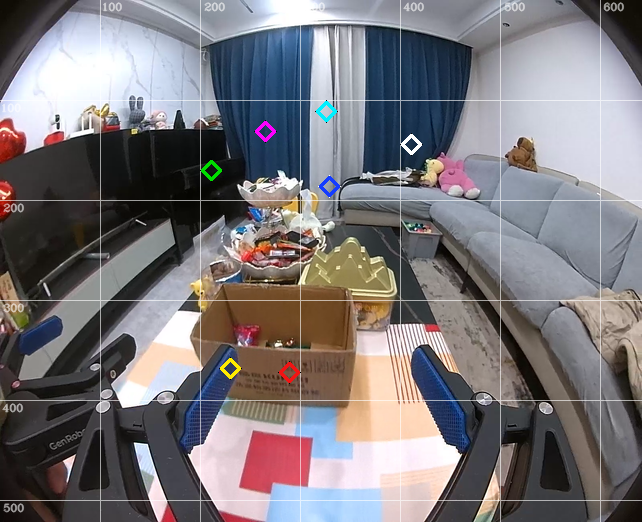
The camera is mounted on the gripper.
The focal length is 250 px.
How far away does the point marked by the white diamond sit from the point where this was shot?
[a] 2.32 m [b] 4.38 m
[a]
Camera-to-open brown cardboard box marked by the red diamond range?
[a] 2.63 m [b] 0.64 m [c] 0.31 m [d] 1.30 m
[c]
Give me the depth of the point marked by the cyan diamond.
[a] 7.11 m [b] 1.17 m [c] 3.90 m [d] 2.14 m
[d]
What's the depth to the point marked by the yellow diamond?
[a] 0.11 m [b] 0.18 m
[a]
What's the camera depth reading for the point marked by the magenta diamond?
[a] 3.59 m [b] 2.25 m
[b]
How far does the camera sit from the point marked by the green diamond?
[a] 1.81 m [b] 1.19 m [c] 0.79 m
[a]
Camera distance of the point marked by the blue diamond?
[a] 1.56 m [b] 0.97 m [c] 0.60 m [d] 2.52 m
[d]
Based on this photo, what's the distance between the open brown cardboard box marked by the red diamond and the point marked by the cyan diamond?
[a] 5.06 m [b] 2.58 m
[b]
